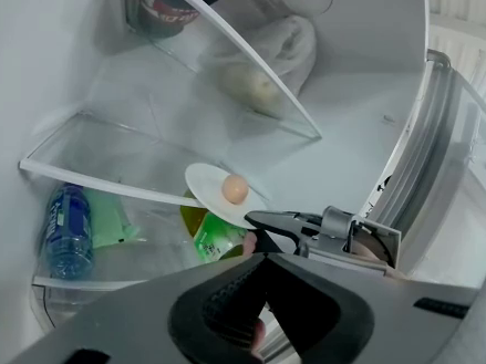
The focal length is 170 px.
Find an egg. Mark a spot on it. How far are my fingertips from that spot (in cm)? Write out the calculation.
Where the fingertips would meet: pixel (279, 248), depth ≈ 11.0 cm
Egg: pixel (236, 189), depth ≈ 25.1 cm
Forward = object depth - fingertip depth = 25.1 - 11.0 = 14.1 cm
Right of the fingertips ≈ -5.6 cm
Down from the fingertips ≈ -2.6 cm
Total distance = sqrt(forward^2 + right^2 + down^2) = sqrt(14.1^2 + (-5.6)^2 + (-2.6)^2) = 15.4 cm
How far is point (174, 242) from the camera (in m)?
0.49
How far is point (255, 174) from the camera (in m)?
0.43
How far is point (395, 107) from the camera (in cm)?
26.8
